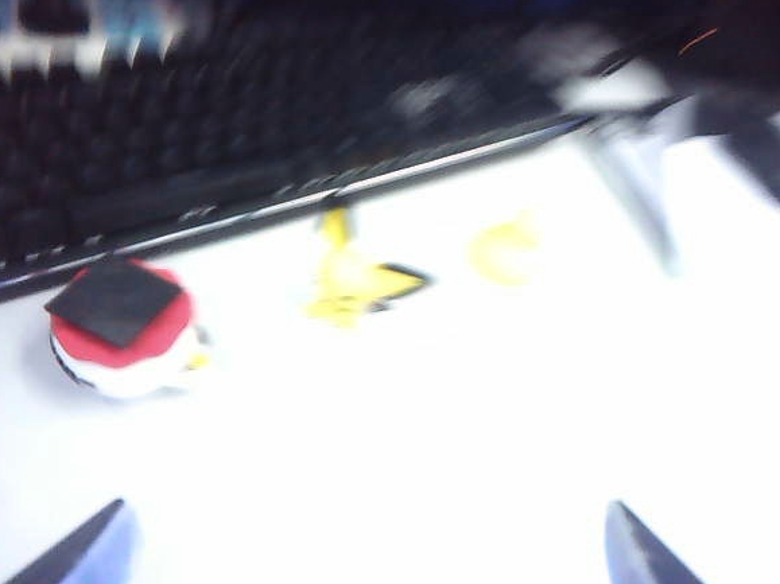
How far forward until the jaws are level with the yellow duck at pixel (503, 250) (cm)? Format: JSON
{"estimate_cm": 27.9}
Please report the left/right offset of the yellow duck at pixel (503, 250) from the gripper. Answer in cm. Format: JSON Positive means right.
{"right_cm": 5.5}
